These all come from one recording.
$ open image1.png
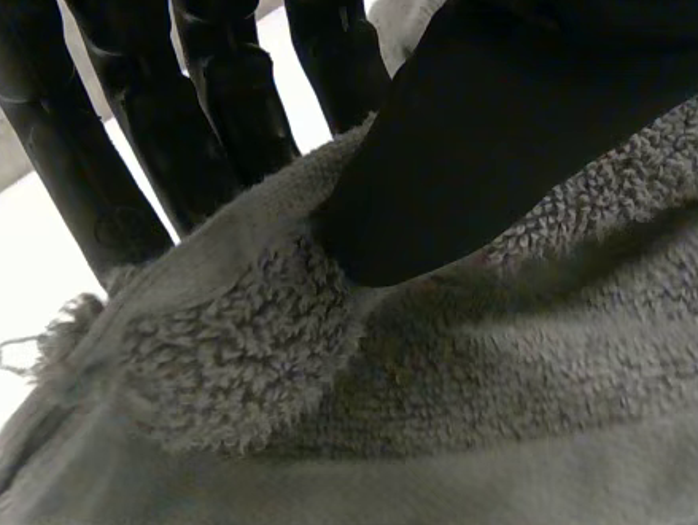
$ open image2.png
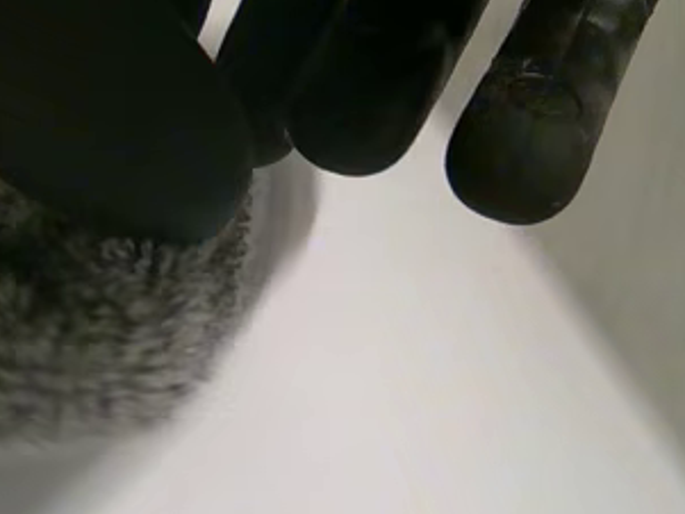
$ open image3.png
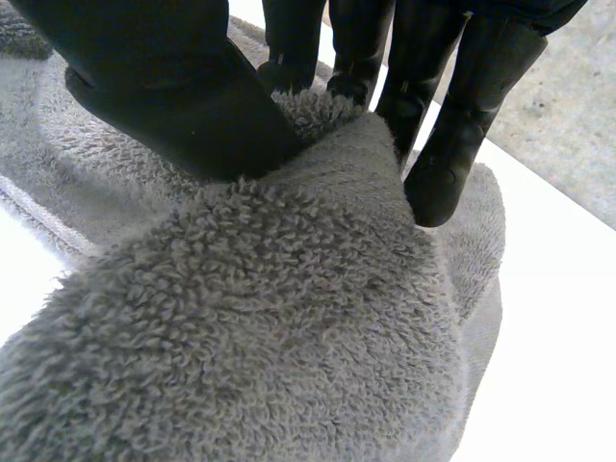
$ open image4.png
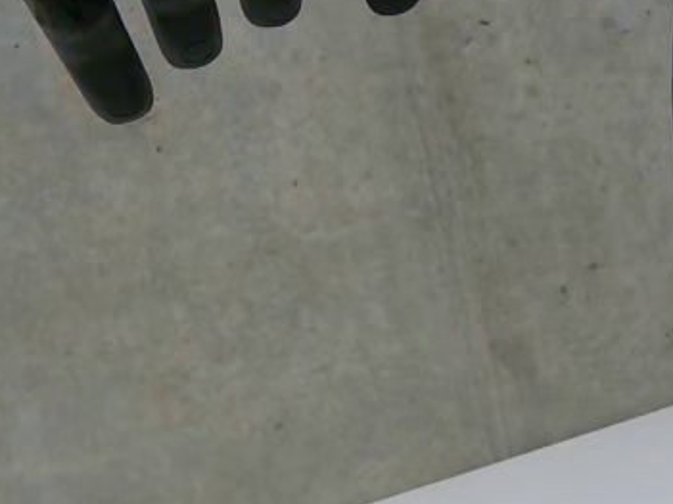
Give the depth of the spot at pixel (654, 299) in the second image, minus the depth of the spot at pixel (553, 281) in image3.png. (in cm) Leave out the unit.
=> 28.2
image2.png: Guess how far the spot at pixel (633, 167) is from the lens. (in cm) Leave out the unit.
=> 66.7
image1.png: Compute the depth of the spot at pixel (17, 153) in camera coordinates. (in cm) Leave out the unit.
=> 55.9
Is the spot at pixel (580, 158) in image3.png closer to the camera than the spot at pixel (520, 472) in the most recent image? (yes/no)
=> Yes
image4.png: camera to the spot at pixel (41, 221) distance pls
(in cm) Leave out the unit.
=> 69.0
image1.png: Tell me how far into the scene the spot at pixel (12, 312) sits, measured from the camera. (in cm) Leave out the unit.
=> 38.3
